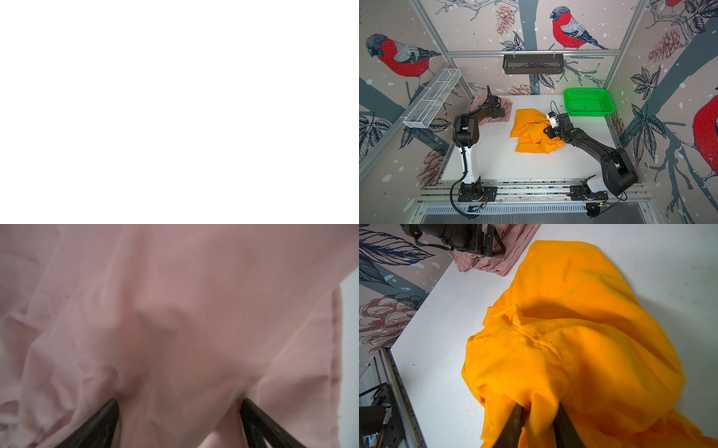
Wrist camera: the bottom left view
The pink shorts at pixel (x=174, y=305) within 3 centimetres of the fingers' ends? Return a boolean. False
